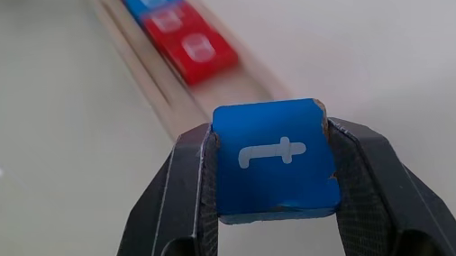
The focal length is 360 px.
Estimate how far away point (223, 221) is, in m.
0.09
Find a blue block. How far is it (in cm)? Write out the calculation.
Pixel: (278, 159)
Endpoints: (271, 102), (280, 218)
Size in pixels = √((280 - 271)² + (218 - 102)²) = 116 px
Actual size ≈ 3.2 cm
Depth = focal length · actual size / size in pixels = 360 · 3.2 / 116 = 9.9 cm
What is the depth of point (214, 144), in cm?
9.2
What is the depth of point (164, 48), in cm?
19.6
